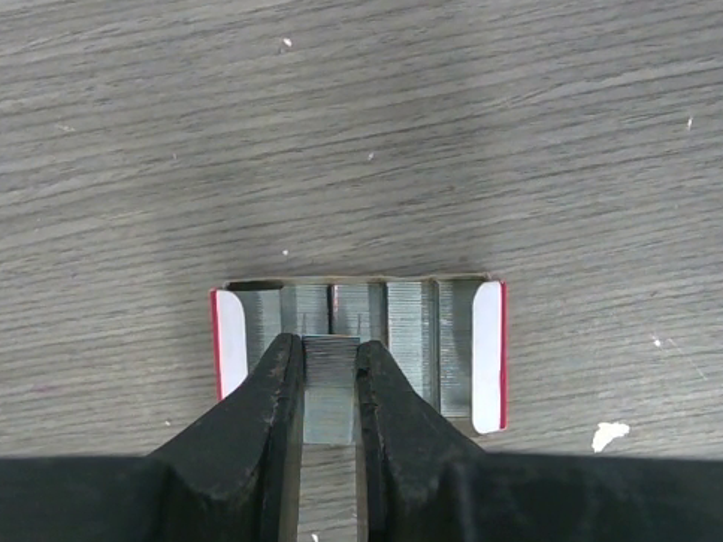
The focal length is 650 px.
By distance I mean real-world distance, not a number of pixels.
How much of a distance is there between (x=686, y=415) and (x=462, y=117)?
9.7 centimetres

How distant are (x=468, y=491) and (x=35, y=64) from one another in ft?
0.548

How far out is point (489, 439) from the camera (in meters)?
0.171

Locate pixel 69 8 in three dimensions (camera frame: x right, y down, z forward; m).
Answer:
(-0.074, -0.067, 0.160)

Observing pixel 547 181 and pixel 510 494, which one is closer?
pixel 510 494

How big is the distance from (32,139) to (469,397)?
0.129 m

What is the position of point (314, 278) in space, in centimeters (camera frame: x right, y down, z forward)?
(-1.2, 0.2, 16.3)

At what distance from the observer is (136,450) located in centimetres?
17.1

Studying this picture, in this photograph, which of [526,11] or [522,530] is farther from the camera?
[526,11]

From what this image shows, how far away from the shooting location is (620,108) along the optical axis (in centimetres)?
16.3

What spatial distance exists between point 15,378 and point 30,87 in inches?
3.04

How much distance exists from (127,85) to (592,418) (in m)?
0.148

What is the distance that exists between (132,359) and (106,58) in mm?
78

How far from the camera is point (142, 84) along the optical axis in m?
0.162

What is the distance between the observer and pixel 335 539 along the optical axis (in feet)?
0.569

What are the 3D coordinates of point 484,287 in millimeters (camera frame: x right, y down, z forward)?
(29, 4, 155)

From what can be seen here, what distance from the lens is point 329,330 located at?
0.533 feet

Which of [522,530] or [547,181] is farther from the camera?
[547,181]

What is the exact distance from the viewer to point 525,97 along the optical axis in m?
0.163

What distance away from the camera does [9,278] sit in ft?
0.547

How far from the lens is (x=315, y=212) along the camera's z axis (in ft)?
0.542
